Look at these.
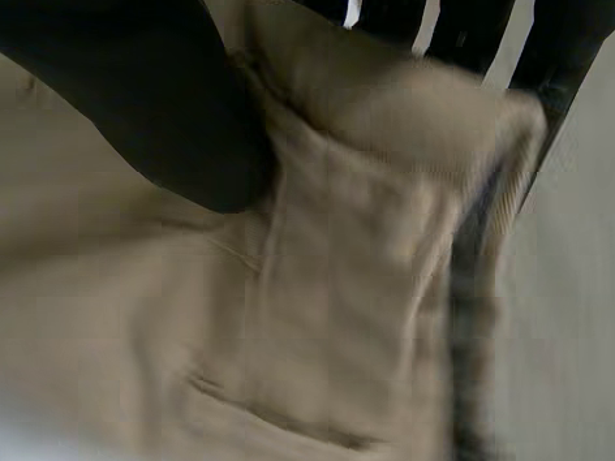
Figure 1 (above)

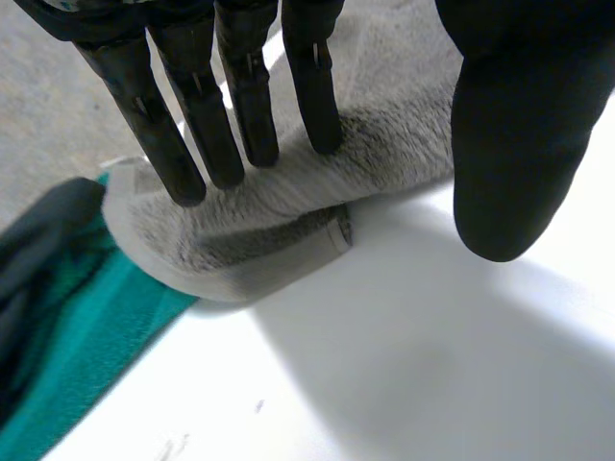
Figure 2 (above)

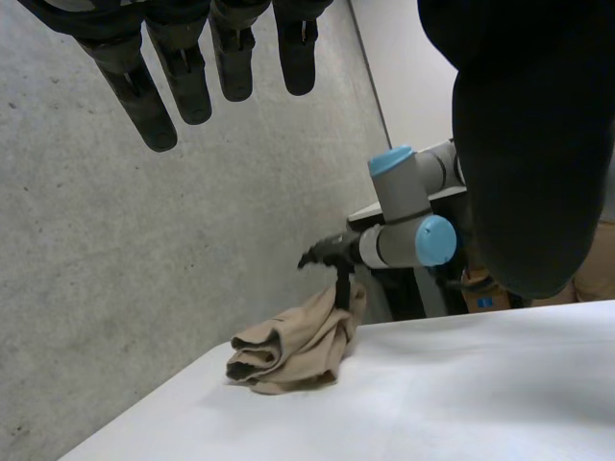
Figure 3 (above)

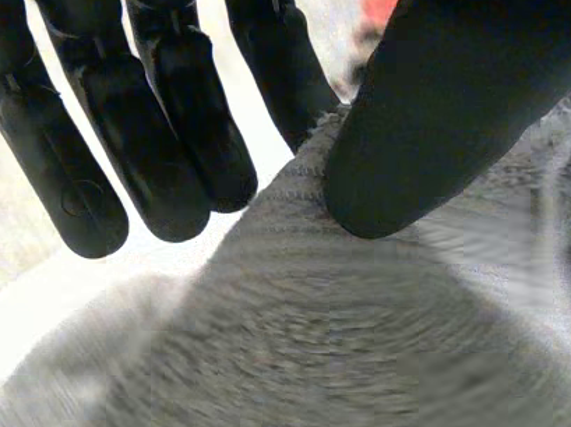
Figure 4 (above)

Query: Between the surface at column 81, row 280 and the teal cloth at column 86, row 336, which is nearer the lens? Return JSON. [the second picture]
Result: {"value": "teal cloth at column 86, row 336"}
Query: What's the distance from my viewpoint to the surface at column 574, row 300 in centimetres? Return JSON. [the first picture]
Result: {"value_cm": 58.0}
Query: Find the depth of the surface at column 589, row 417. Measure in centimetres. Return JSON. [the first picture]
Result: {"value_cm": 57.8}
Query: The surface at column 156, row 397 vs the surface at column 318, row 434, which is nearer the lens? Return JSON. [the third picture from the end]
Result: {"value": "surface at column 318, row 434"}
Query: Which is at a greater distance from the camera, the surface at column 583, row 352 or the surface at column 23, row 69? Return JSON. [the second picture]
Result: {"value": "surface at column 23, row 69"}
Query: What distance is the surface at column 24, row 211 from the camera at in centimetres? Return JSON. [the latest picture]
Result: {"value_cm": 64.2}
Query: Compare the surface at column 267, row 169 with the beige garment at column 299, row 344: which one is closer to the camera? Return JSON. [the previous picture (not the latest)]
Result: {"value": "beige garment at column 299, row 344"}
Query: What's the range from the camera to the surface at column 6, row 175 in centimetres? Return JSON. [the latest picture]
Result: {"value_cm": 63.0}
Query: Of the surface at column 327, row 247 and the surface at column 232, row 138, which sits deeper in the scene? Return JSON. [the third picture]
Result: {"value": "surface at column 232, row 138"}
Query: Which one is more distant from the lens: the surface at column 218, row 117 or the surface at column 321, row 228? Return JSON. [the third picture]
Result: {"value": "surface at column 321, row 228"}
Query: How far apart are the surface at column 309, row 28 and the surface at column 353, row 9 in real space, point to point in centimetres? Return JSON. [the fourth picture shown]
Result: {"value_cm": 12.3}
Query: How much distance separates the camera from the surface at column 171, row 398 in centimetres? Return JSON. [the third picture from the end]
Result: {"value_cm": 18.7}
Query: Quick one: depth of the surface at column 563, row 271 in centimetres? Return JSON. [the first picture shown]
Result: {"value_cm": 58.4}
